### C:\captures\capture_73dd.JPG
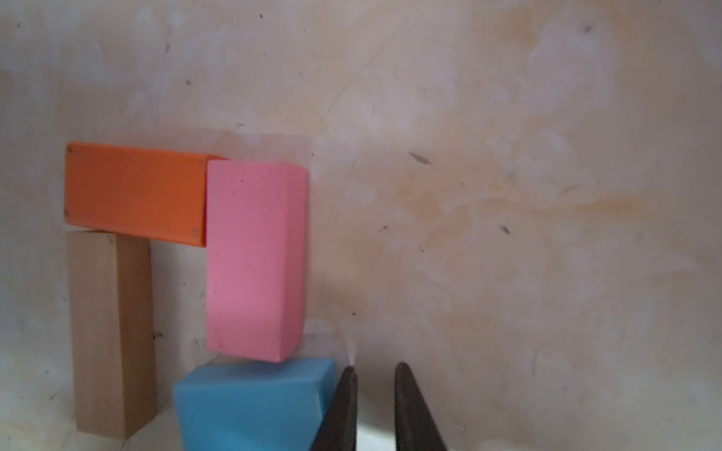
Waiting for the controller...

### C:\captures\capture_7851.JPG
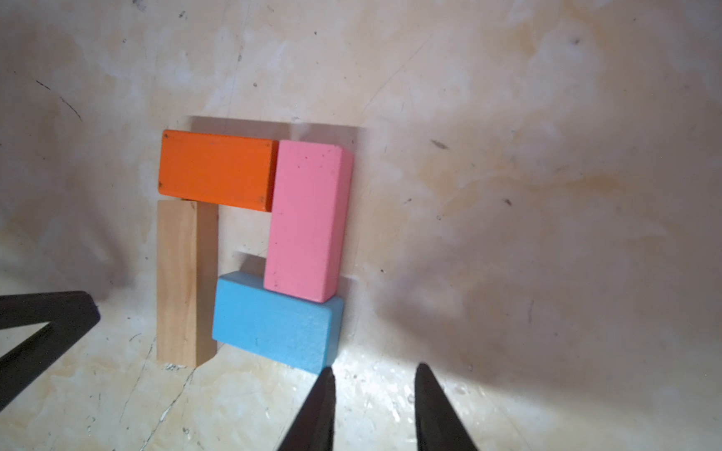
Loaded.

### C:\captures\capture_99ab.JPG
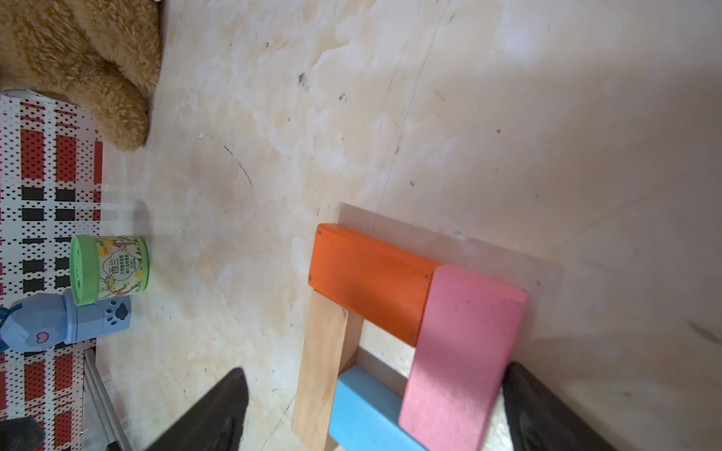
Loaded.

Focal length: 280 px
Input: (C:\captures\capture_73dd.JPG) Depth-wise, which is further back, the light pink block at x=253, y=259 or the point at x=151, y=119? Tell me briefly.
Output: The point at x=151, y=119, by depth.
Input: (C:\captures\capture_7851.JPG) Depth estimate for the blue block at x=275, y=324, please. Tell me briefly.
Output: 123 millimeters, roughly.
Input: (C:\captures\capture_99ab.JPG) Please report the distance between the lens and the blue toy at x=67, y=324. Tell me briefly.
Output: 320 millimeters or so.
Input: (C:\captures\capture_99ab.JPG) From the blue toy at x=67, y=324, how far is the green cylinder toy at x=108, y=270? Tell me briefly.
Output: Straight line: 99 millimeters.
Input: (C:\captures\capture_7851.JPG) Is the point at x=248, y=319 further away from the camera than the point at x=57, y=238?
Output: no
